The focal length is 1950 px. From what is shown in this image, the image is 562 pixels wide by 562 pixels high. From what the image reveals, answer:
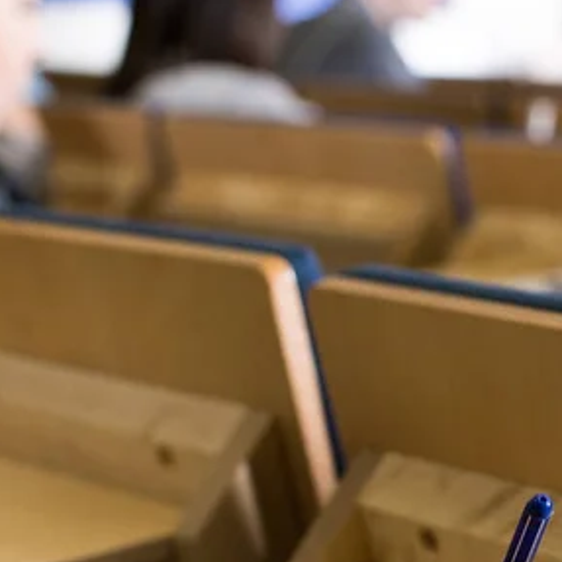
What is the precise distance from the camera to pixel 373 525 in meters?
1.37

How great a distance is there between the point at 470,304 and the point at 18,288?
2.07 feet

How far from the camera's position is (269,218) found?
3.46m

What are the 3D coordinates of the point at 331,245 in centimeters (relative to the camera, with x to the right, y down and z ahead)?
(8, -6, 326)

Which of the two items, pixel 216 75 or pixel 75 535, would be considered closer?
pixel 75 535

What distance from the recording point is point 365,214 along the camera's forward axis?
10.7ft

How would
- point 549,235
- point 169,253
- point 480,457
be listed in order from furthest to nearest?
point 549,235 > point 169,253 > point 480,457

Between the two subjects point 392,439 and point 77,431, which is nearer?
point 392,439

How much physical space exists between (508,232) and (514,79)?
9.66ft

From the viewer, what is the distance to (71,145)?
4242mm

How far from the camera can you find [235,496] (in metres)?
1.48

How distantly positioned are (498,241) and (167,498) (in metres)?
1.47

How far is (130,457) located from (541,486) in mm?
469

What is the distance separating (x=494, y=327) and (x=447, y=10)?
8.02 meters

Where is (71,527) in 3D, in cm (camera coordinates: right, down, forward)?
(-16, 19, 153)

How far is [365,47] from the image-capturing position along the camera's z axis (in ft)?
20.5

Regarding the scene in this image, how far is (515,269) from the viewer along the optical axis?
2822 mm

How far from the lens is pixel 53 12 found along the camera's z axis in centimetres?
809

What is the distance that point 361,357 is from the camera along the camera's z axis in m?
1.38

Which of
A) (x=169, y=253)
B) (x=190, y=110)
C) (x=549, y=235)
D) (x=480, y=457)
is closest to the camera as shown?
(x=480, y=457)

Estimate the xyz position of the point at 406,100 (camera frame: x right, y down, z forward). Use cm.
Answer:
(33, -48, 518)

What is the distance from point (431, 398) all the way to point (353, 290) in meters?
0.09

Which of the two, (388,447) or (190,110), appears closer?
(388,447)
